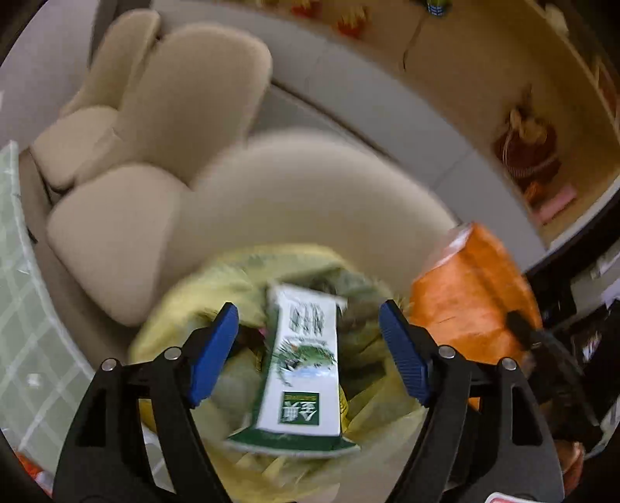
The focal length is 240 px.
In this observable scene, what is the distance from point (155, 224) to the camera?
0.53 meters

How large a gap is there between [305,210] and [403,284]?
0.485 ft

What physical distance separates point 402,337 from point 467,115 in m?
0.82

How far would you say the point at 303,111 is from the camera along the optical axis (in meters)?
0.55

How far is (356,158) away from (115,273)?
0.56m

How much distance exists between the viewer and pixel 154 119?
0.48 m

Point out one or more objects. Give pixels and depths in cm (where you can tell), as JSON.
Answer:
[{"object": "green-and-white carton", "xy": [300, 364]}, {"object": "yellow bag", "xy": [217, 279], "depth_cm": 17.8}]

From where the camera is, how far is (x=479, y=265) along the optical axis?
15.8cm

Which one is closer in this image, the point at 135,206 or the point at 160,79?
the point at 160,79

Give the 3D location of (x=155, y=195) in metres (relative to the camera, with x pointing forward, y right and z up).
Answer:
(0.568, -0.434, 0.146)

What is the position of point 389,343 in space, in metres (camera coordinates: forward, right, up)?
(0.098, 0.038, -0.044)

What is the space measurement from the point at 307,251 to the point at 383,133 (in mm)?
445

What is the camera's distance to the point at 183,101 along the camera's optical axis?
0.44 meters

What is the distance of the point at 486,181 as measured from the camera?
1.492 ft

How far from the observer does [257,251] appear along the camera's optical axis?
0.21 meters

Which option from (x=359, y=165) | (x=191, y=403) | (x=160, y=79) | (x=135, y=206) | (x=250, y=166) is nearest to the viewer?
(x=191, y=403)

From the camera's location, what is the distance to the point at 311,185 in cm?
18.9

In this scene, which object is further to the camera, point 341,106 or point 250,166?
point 341,106
